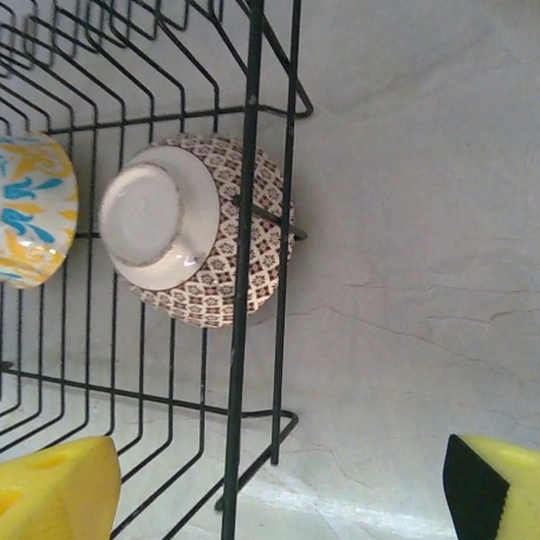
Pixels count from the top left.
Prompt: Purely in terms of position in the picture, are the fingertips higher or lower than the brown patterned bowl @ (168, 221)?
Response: lower

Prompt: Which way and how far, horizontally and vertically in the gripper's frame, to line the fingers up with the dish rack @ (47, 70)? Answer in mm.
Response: left 170 and up 65

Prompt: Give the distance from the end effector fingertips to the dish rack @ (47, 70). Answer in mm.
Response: 355

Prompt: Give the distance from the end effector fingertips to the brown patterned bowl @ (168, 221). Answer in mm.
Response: 154

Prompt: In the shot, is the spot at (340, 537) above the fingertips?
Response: no

